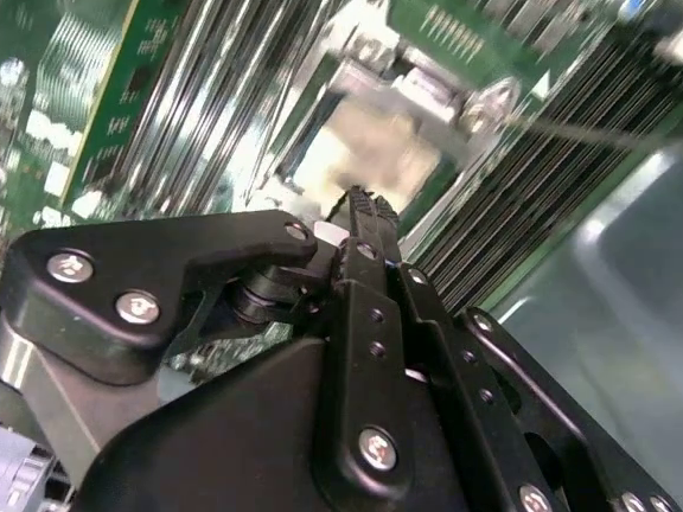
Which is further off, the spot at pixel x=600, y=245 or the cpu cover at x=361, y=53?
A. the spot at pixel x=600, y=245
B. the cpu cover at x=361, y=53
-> A
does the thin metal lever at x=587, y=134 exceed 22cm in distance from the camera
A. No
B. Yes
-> A
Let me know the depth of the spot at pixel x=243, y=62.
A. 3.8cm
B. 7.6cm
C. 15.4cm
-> C
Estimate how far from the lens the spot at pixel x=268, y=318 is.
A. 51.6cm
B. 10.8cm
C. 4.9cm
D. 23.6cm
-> B
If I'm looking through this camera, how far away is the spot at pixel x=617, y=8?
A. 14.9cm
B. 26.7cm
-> A
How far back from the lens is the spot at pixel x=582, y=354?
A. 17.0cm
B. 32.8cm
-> A
